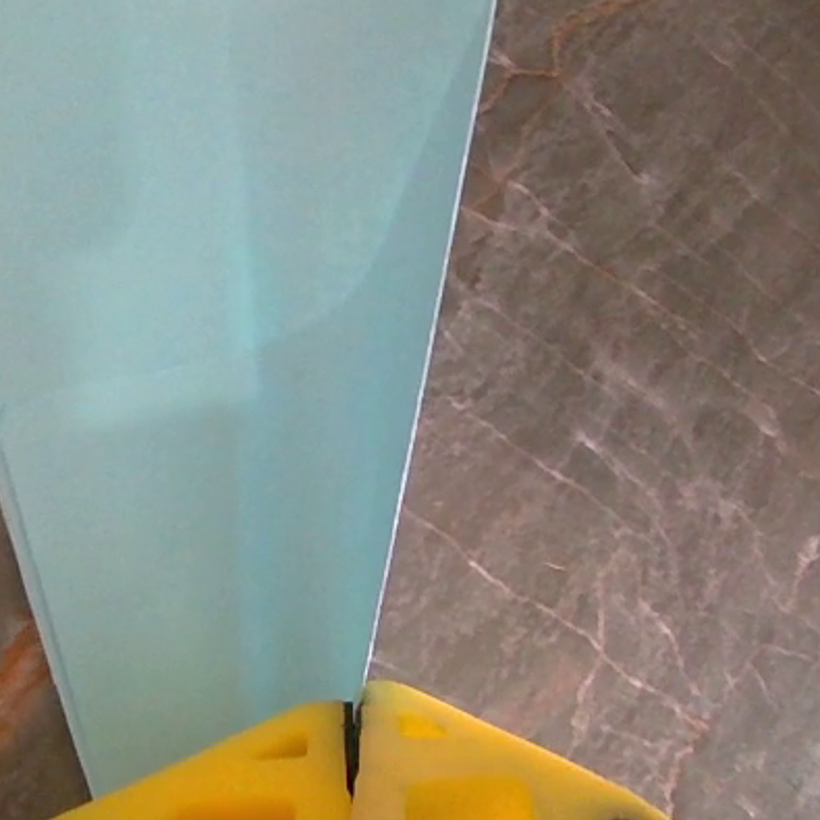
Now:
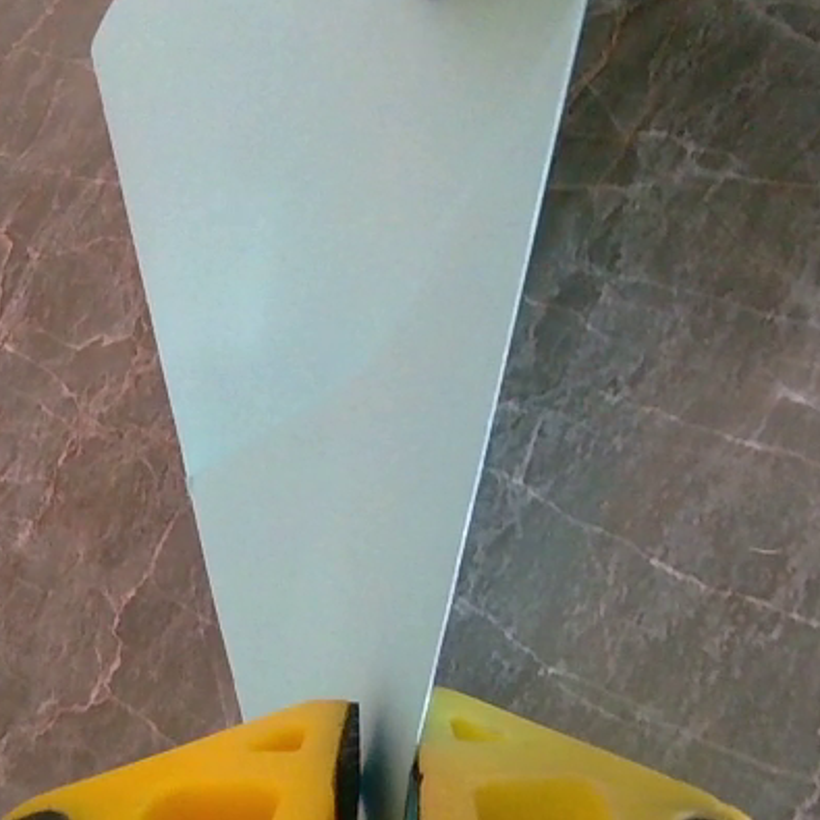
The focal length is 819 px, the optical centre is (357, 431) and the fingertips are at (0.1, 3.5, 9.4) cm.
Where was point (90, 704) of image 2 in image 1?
out of view
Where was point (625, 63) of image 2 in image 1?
[506, 115]
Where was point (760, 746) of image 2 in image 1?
[532, 732]
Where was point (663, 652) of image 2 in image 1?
[469, 648]
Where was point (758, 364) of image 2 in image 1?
[568, 409]
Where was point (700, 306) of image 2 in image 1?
[534, 347]
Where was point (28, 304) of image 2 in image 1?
out of view
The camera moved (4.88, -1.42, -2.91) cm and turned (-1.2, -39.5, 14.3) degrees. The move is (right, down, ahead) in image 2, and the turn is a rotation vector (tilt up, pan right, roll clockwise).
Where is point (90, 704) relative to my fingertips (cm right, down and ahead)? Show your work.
Same point in image 1: out of view, so can't triangulate
Depth ≈ 13.5 cm
Right of the camera = (x - centre x) · depth / focal length = (90 - 357) · 13.5 / 819 = -4.4 cm
Down from the camera = (y - centre y) · depth / focal length = (704 - 431) · 13.5 / 819 = 4.5 cm
Offset = (right, down, depth) - fingertips = (-4.4, 4.5, 13.5) - (0.1, 3.5, 9.4) = (-4.5, 1.0, 4.1) cm
Between the fingers? no
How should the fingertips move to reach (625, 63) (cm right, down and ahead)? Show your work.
Same point in image 1: (506, 115)
Lens distortion: small
With the camera's turn undone = (506, 115) rotated by (1.2, 39.5, -14.3) degrees = (1163, -188)
Shift in x = 1163 - 625 = 538 px
Pixels from centre = 1163 - 357 = 806 px
Depth = (focal length · move right - pixels from centre · move ahead) / shift = (819 · 4.88 - 806 · (-2.91)) / 538 = (3996.72 - (-2345.46)) / 538 = 6342.18 / 538 = 11.8 cm
Right of the camera = (x - centre x) · depth / focal length = (625 - 357) · 11.8 / 819 = 3.9 cm
Down from the camera = (y - centre y) · depth / focal length = (63 - 431) · 11.8 / 819 = -5.3 cm
Offset = (right, down, depth) - fingertips = (3.9, -5.3, 11.8) - (0.1, 3.5, 9.4) = (3.8, -8.8, 2.4) cm
Between the fingers? no
